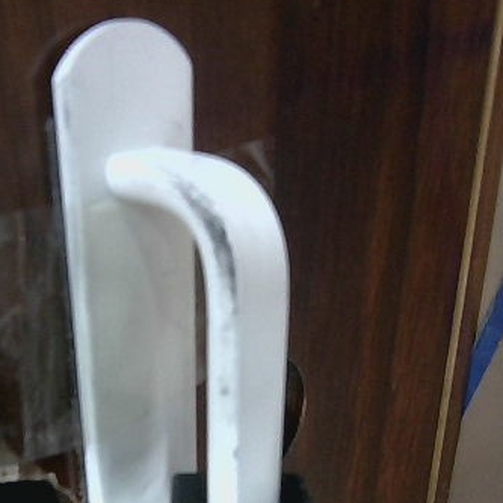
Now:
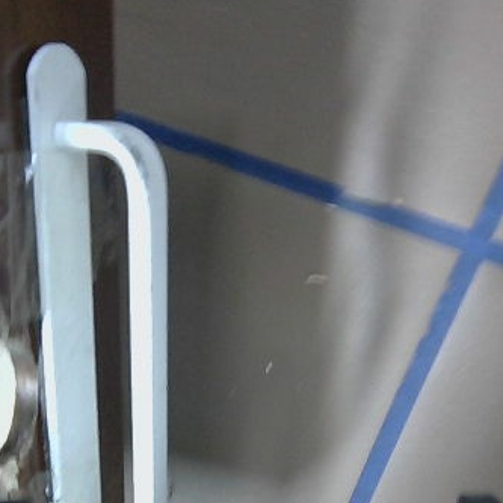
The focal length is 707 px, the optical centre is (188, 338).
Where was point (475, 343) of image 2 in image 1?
out of view
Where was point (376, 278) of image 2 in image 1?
out of view
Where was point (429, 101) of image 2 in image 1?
out of view
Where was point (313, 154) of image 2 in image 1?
out of view
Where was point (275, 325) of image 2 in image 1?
out of view
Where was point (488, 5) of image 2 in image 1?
out of view
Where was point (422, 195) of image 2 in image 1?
out of view
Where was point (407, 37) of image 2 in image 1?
out of view
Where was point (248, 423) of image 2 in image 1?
out of view
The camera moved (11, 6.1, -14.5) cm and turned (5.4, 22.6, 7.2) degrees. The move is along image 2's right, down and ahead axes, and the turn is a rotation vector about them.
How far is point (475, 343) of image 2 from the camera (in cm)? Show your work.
In image 1: out of view, so can't triangulate
Estimated depth: about 32.0 cm
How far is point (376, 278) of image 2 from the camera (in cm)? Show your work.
In image 1: out of view, so can't triangulate
Estimated depth: about 33.1 cm
